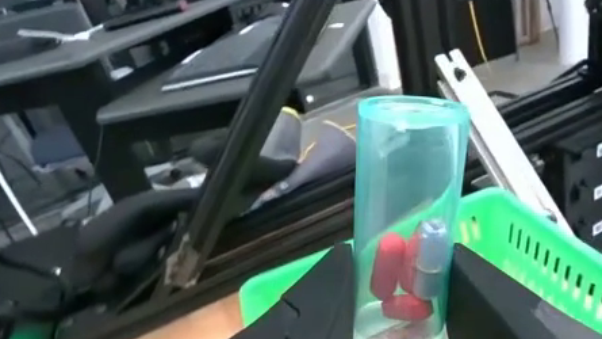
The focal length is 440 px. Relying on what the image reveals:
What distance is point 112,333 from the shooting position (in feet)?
0.939

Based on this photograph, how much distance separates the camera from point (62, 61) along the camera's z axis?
650 millimetres

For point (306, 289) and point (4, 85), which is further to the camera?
point (4, 85)

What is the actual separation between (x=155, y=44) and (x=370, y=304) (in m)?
0.779

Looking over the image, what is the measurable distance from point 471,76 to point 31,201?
8.617 ft

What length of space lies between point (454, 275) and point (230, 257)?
25.1 cm

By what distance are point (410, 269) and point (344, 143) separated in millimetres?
310

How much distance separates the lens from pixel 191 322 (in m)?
0.295

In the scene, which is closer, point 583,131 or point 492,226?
point 492,226

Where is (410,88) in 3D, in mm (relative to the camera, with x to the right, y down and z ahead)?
(78, -57, 306)

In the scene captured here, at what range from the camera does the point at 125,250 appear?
0.306 meters

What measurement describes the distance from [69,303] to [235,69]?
37.3 cm

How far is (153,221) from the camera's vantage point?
0.311 metres

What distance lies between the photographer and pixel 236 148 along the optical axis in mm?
273

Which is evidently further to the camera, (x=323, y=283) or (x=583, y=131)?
(x=583, y=131)

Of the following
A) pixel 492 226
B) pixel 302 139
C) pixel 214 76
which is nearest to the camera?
pixel 492 226

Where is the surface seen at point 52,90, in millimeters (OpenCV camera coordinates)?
(-354, -113, 671)

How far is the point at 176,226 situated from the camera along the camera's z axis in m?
0.300

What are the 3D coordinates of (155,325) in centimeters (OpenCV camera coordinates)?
(-9.5, 10.2, 29.5)

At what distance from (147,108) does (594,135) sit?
53.0 cm

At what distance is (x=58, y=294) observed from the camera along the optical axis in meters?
0.303

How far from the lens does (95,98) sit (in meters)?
0.673

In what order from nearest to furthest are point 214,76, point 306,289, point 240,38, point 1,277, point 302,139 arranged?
point 306,289 → point 1,277 → point 302,139 → point 214,76 → point 240,38
